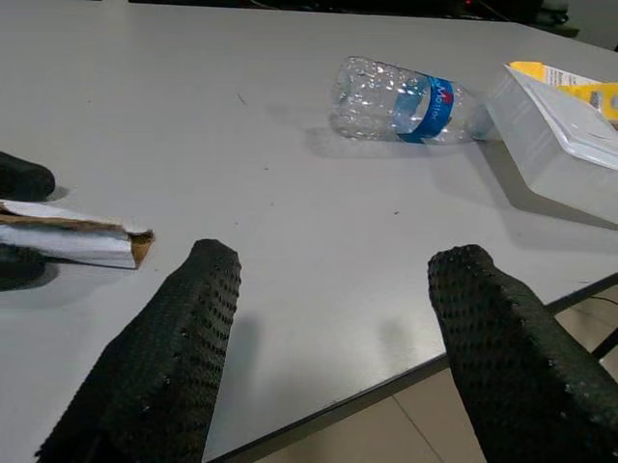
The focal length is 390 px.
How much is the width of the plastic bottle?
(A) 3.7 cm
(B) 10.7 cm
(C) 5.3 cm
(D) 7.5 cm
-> C
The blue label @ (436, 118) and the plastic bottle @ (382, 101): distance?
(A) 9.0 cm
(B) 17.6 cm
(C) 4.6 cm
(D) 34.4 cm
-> C
